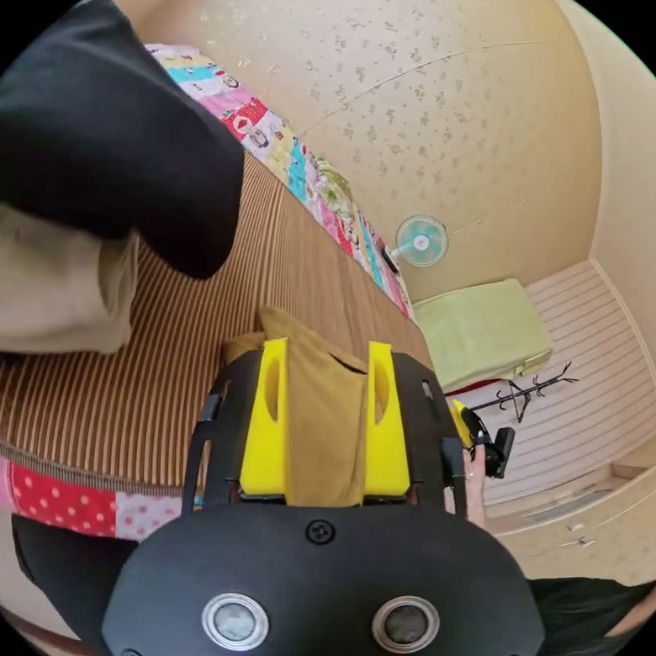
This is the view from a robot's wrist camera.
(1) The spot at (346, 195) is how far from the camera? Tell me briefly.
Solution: Along the camera's viewing axis, the spot at (346, 195) is 51.6 inches out.
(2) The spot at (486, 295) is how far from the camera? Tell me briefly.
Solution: Along the camera's viewing axis, the spot at (486, 295) is 89.0 inches out.
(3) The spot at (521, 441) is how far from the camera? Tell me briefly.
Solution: Along the camera's viewing axis, the spot at (521, 441) is 72.5 inches out.
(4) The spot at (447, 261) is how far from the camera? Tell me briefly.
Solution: Along the camera's viewing axis, the spot at (447, 261) is 83.4 inches out.
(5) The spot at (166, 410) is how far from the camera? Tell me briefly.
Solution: Along the camera's viewing axis, the spot at (166, 410) is 8.5 inches out.
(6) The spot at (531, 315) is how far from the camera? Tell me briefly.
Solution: Along the camera's viewing axis, the spot at (531, 315) is 77.6 inches out.
